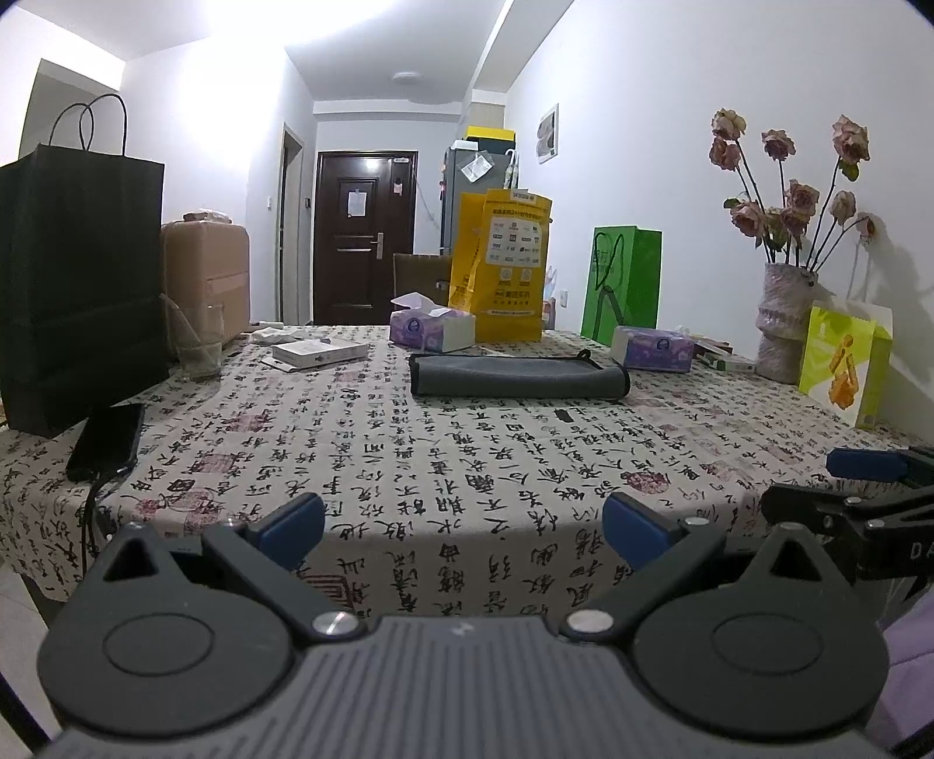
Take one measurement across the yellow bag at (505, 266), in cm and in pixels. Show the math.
Actual span ≈ 19.2 cm
Edge pixels: (452, 262), (545, 269)
Span in pixels = √((545 - 452)² + (269 - 262)²) = 93 px
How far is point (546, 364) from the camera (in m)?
0.623
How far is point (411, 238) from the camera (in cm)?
466.9
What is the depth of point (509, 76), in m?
2.997
